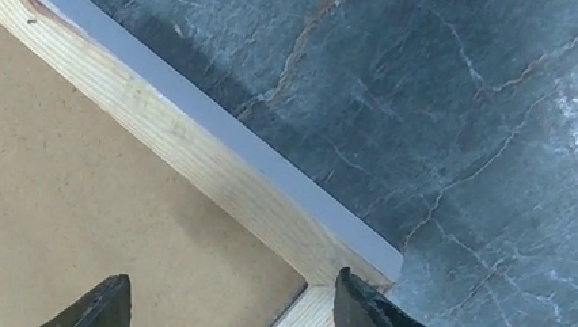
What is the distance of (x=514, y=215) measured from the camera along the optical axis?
0.512 feet

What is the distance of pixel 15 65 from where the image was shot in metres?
0.180

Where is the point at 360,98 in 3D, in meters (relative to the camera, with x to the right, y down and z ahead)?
(0.018, -0.017, 0.161)

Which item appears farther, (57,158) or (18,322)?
(18,322)

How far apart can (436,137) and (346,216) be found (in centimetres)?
3.1

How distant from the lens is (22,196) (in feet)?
0.626

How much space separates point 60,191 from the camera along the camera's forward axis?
186 millimetres

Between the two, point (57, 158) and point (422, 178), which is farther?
point (57, 158)

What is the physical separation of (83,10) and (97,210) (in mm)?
61

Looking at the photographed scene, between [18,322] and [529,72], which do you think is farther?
[18,322]

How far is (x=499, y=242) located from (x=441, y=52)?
52 millimetres

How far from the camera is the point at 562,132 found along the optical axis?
149mm

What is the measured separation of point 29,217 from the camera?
192 millimetres

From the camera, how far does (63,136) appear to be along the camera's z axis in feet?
0.592

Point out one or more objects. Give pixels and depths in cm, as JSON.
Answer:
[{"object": "table", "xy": [548, 166], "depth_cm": 15.1}]

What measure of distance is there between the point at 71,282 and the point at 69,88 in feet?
0.218

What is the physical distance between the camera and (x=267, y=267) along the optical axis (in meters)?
0.171

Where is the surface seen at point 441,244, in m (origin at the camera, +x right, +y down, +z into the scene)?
(0.041, 0.023, 0.163)
